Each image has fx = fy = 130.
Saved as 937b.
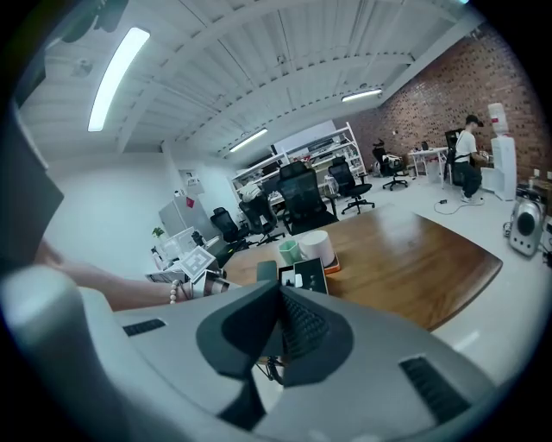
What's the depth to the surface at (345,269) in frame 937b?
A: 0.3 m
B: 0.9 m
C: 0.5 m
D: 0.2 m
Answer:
A
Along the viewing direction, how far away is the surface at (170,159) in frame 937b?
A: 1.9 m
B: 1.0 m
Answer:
A
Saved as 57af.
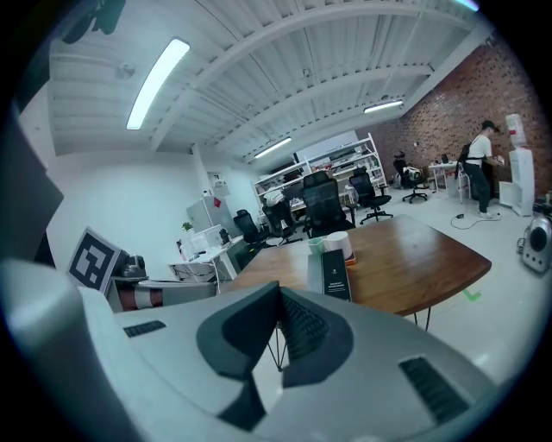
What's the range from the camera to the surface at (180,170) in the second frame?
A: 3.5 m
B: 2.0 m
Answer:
B
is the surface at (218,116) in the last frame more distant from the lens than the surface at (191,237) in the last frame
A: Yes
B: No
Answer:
A
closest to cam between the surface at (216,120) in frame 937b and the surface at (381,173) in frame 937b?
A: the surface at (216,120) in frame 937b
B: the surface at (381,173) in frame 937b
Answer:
A
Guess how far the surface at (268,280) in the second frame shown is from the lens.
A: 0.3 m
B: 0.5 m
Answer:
B
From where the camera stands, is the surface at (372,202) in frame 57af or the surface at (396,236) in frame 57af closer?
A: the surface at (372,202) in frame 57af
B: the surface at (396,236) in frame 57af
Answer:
B
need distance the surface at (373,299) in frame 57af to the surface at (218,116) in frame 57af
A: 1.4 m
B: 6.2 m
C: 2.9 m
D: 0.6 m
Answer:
C
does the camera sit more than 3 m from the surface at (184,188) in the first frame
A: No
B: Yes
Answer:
A
